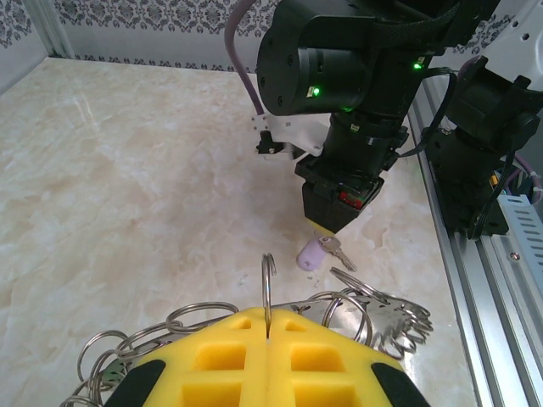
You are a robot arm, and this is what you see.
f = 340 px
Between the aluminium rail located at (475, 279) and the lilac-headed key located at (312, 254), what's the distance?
175mm

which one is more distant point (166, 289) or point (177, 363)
Point (166, 289)

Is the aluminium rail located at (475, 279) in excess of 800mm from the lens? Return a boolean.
False

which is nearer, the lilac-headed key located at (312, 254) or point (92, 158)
The lilac-headed key located at (312, 254)

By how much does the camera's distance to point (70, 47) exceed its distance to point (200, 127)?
213mm

